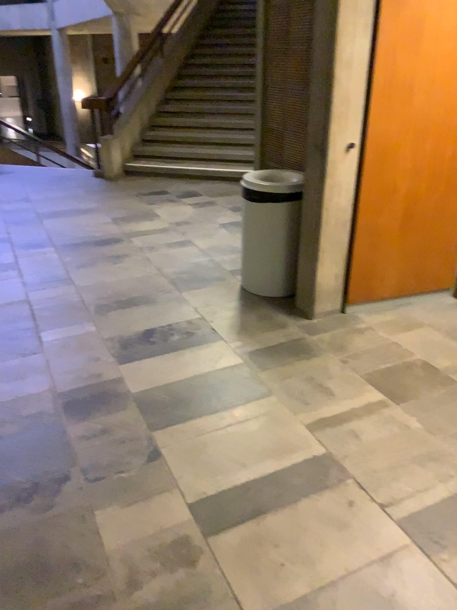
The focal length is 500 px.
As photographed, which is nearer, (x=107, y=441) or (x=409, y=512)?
(x=409, y=512)

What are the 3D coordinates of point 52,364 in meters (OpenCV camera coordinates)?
(-0.89, 0.34, 2.57)

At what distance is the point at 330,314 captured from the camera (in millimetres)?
3014

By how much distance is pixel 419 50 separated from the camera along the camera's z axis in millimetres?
2477

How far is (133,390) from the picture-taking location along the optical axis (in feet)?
7.79

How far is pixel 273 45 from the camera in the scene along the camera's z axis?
3.38m

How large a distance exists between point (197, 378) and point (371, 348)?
970 millimetres

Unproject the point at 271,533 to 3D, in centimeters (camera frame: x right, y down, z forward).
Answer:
(14, 77, 166)

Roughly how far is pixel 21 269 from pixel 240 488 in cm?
261

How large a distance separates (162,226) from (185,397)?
2.59 metres

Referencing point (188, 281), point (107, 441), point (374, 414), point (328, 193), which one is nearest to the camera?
point (107, 441)

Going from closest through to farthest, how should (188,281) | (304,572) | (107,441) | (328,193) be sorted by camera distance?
(304,572) → (107,441) → (328,193) → (188,281)

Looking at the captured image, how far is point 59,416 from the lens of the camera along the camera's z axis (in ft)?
7.21

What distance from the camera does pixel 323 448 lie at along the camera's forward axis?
2.03m

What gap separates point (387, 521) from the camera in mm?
1702

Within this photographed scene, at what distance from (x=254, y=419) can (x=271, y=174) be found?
182 cm

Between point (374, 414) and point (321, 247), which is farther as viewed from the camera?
point (321, 247)

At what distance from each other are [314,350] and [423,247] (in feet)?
3.13

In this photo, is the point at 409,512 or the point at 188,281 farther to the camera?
the point at 188,281

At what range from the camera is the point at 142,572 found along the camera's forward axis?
1.53 m

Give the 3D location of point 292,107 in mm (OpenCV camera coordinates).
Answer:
(445, -1302, 3439)

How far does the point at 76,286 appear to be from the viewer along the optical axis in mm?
3445

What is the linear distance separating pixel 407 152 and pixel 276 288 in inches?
43.6
